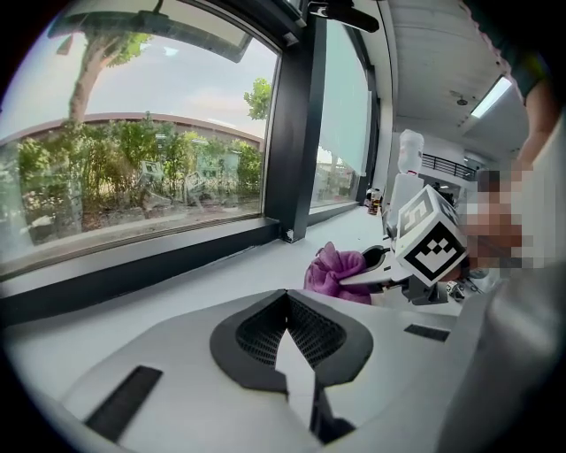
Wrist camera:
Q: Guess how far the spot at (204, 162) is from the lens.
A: 9.9 inches.
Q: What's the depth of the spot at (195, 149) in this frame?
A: 9.0 inches.
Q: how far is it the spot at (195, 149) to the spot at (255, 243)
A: 9.8 inches.
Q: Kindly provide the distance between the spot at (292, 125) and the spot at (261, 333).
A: 15.7 inches.
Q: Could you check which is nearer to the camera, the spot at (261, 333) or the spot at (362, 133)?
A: The spot at (261, 333).
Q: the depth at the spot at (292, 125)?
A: 11.7 inches.
